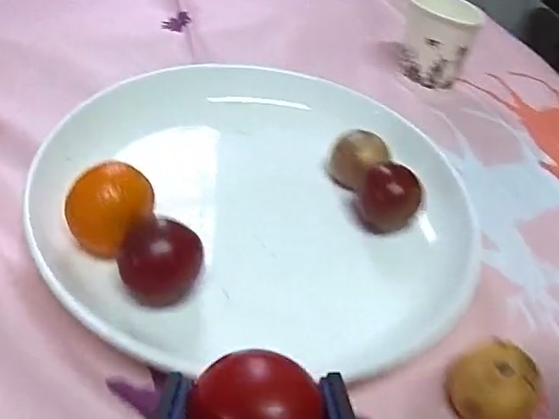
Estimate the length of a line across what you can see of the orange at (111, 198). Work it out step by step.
Actual size ~ 4.6 cm
Edges: (77, 240), (136, 169)
Size in the image = sqrt((136 - 77)**2 + (240 - 169)**2) = 92 px
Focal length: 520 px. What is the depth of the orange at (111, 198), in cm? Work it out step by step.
Depth = focal length * actual size / size in the image = 520 * 4.6 / 92 = 26.0 cm
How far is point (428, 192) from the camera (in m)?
0.318
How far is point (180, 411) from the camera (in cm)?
10.4
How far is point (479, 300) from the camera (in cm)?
28.6
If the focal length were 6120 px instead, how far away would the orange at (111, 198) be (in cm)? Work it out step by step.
Depth = focal length * actual size / size in the image = 6120 * 4.6 / 92 = 306.0 cm
